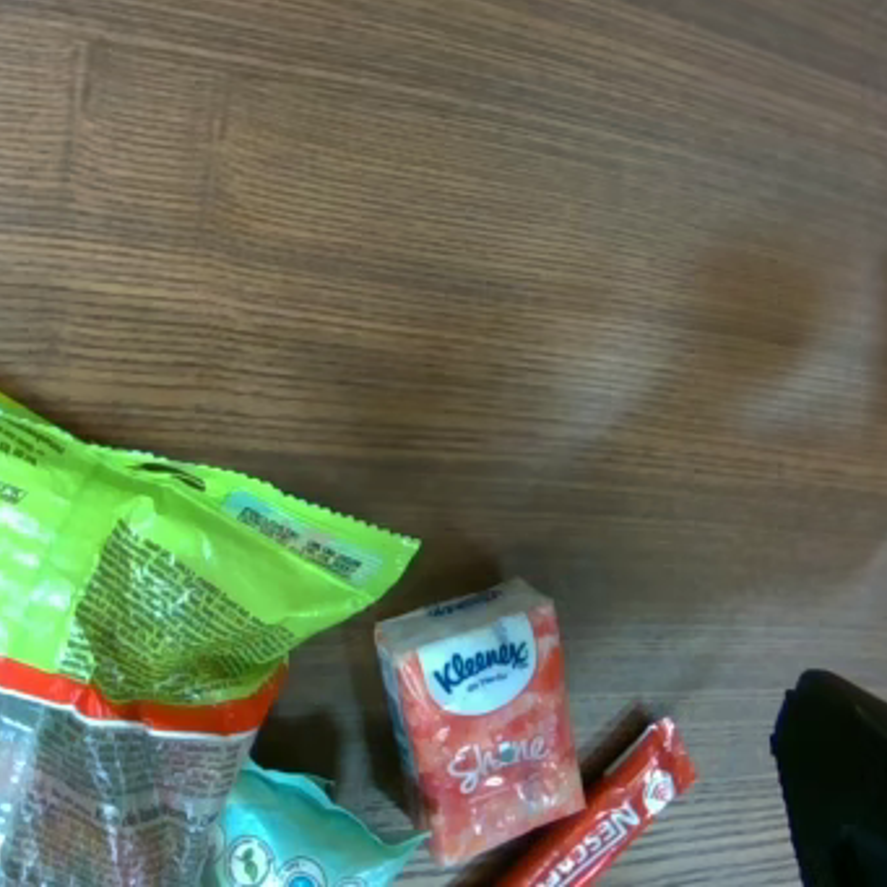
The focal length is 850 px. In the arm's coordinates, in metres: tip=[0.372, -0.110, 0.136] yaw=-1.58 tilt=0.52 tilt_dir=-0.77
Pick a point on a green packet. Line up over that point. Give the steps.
Green packet: pixel (97, 583)
Going straight down, the gripper lands at: (187, 524)
Offset right in the image ≈ -0.020 m
Offset up in the image ≈ -0.011 m
Image right, in the arm's axes = (cos(yaw), sin(yaw)) = (cos(-1.58), sin(-1.58)) = (-0.009, -1.000)
Image up, in the arm's axes = (-sin(yaw), cos(yaw)) = (1.000, -0.009)
Move = offset right × image right + offset up × image up = -0.020 × (-0.009, -1.000) + (-0.011) × (1.000, -0.009) = (-0.011, 0.020) m
Target = tip + move = (0.372, -0.110) + (-0.011, 0.020) = (0.361, -0.090) m
Length of the move = √((-0.011)² + 0.020²) = 0.023 m
Lined up before the move (within 0.02 m)? 0.023 ≥ 0.02, so no
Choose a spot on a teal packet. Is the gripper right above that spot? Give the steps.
Teal packet: pixel (295, 844)
Going straight down, the gripper lands at: (187, 524)
Offset right in the image ≈ 0.032 m
Offset up in the image ≈ -0.095 m
Image right, in the arm's axes = (cos(yaw), sin(yaw)) = (cos(-1.58), sin(-1.58)) = (-0.009, -1.000)
Image up, in the arm's axes = (-sin(yaw), cos(yaw)) = (1.000, -0.009)
Move = offset right × image right + offset up × image up = 0.032 × (-0.009, -1.000) + (-0.095) × (1.000, -0.009) = (-0.095, -0.031) m
Target = tip + move = (0.372, -0.110) + (-0.095, -0.031) = (0.277, -0.141) m
Length of the move = √((-0.095)² + (-0.031)²) = 0.100 m
Lined up (within 0.02 m)? 0.100 ≥ 0.02, so no
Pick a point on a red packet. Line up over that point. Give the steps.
Red packet: pixel (469, 651)
Going straight down, the gripper lands at: (187, 524)
Offset right in the image ≈ 0.082 m
Offset up in the image ≈ -0.045 m
Image right, in the arm's axes = (cos(yaw), sin(yaw)) = (cos(-1.58), sin(-1.58)) = (-0.009, -1.000)
Image up, in the arm's axes = (-sin(yaw), cos(yaw)) = (1.000, -0.009)
Move = offset right × image right + offset up × image up = 0.082 × (-0.009, -1.000) + (-0.045) × (1.000, -0.009) = (-0.046, -0.082) m
Target = tip + move = (0.372, -0.110) + (-0.046, -0.082) = (0.326, -0.192) m
Length of the move = √((-0.046)² + (-0.082)²) = 0.094 m
Lined up before the move (within 0.02 m)? 0.094 ≥ 0.02, so no
